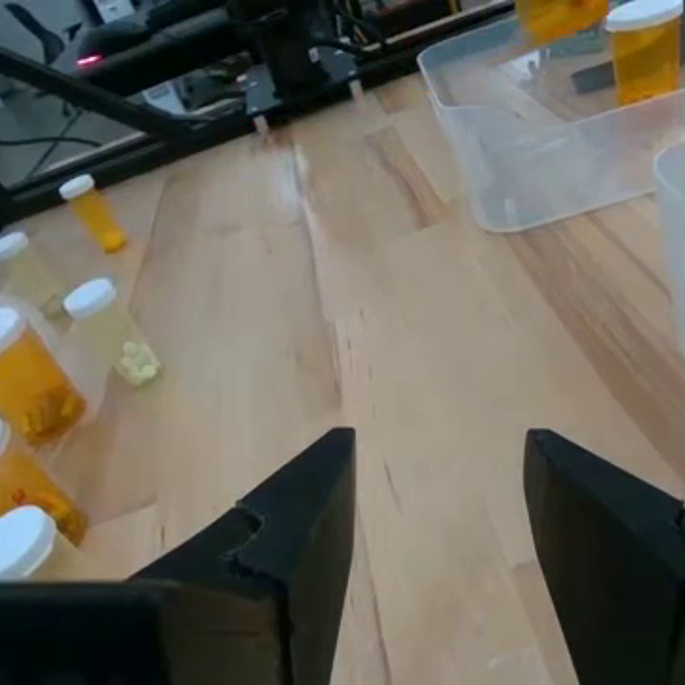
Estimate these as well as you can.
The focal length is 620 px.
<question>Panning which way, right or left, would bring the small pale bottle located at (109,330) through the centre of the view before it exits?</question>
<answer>Left.</answer>
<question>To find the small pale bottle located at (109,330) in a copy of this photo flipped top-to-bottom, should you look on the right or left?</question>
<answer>Left.</answer>
